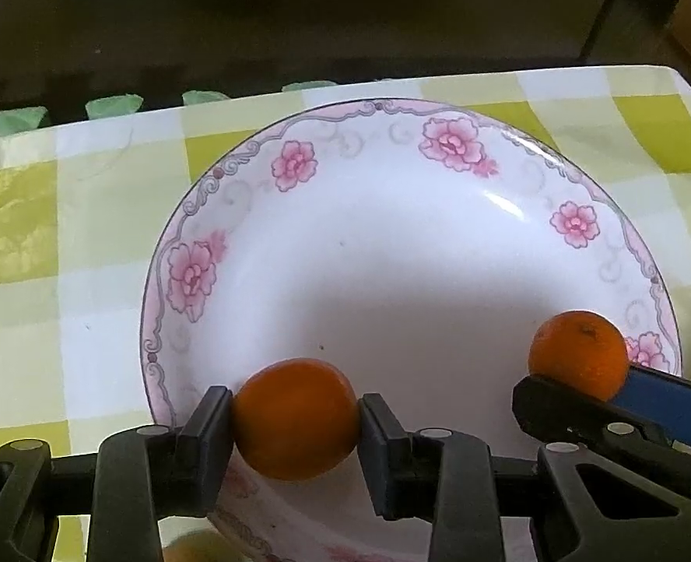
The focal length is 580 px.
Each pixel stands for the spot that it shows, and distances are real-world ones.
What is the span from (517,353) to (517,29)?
0.163 m

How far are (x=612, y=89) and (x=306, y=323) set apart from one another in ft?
0.725

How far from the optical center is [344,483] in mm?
173

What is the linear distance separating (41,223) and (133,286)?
5.0 centimetres

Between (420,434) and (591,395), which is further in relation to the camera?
(591,395)

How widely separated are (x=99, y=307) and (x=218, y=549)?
0.317ft

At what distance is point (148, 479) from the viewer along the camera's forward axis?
3.40 inches

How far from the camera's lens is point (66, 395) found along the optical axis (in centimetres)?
18.1

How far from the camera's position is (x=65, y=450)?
172 mm

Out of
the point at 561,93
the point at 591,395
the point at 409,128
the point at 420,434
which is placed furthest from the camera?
the point at 561,93

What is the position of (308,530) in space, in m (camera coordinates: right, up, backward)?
(-0.010, -0.072, -0.157)

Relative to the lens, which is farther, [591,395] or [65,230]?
[65,230]

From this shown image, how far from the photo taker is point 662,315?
0.627 feet

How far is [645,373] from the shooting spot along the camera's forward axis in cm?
16.8

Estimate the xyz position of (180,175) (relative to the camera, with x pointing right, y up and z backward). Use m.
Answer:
(-0.067, 0.043, -0.231)

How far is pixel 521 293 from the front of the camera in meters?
0.217

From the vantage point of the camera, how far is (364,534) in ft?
0.538

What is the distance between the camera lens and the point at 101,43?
0.221 meters

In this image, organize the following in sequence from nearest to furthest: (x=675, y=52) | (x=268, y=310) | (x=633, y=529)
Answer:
(x=633, y=529) → (x=268, y=310) → (x=675, y=52)

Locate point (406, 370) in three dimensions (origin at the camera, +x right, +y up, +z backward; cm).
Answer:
(2.1, -3.1, -19.9)

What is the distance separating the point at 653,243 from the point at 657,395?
10.9cm

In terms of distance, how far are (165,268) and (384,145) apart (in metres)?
0.100

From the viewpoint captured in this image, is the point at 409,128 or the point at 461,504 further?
the point at 409,128
